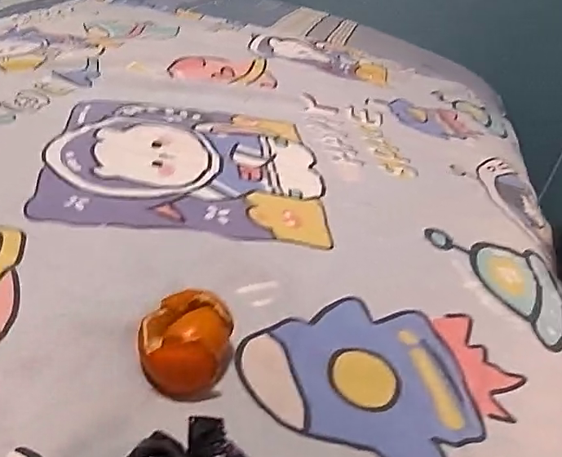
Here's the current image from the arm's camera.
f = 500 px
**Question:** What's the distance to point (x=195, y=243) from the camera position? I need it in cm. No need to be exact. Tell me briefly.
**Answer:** 36 centimeters, roughly.

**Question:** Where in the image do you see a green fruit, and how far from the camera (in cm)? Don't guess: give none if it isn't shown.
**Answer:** none

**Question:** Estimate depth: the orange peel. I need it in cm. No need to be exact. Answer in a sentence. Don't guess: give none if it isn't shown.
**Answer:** The orange peel sits about 24 centimeters away.

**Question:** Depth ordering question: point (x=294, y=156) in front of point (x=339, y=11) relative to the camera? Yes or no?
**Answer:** yes

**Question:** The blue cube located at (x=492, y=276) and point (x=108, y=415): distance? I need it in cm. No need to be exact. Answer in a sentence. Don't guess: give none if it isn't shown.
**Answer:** none

